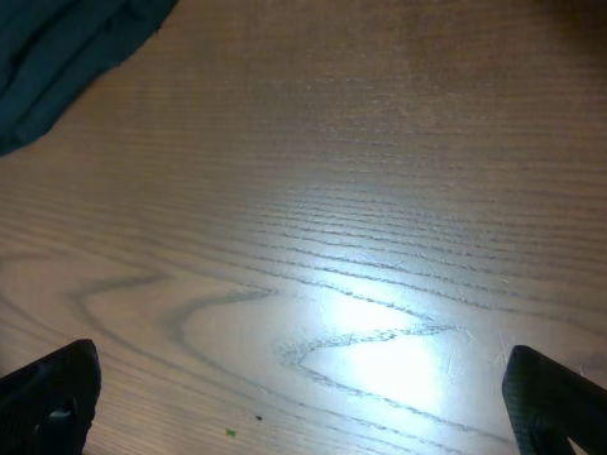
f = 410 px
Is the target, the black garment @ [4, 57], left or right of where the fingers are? Left.
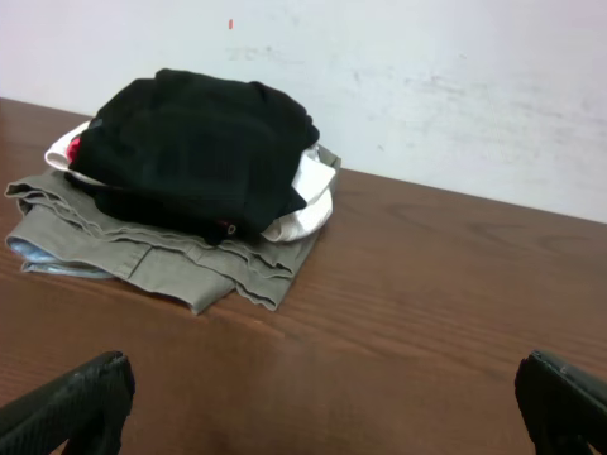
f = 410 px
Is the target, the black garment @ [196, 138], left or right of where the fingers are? Left.
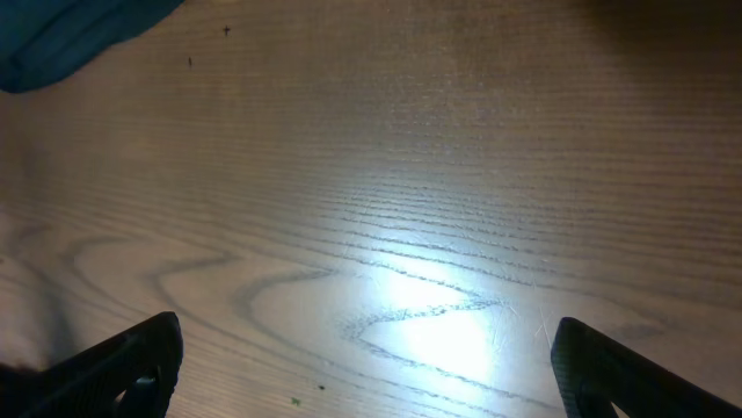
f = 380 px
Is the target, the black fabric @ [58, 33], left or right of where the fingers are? Left.
